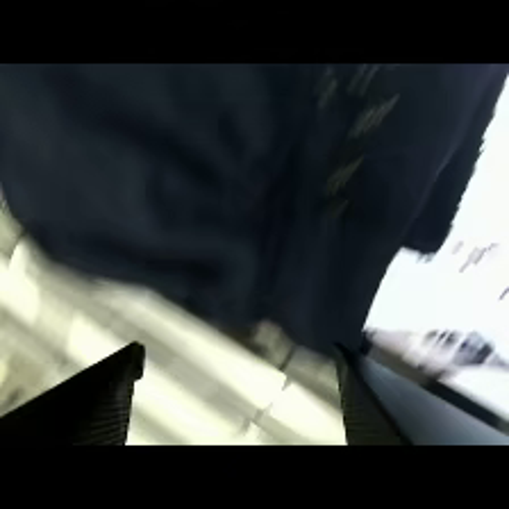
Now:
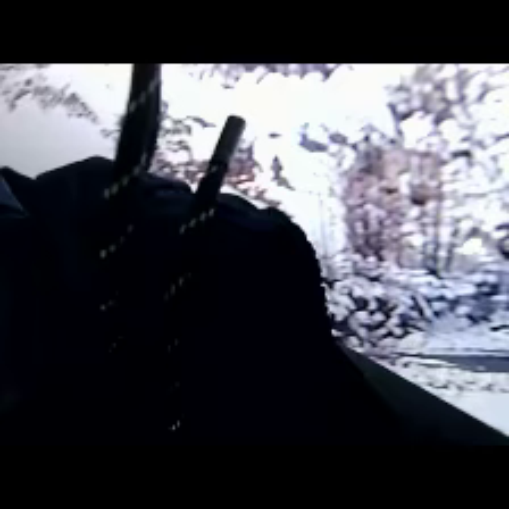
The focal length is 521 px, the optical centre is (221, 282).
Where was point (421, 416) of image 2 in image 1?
on the gripper
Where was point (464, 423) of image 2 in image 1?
on the gripper
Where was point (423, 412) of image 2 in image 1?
on the gripper
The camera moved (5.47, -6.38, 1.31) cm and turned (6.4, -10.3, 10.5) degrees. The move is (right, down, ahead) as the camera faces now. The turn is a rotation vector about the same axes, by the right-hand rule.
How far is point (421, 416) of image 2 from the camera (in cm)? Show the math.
In image 1: it moves with the camera, so can't triangulate
Depth: about 11.4 cm
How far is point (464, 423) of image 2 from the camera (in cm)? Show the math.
In image 1: it moves with the camera, so can't triangulate
Depth: about 11.2 cm
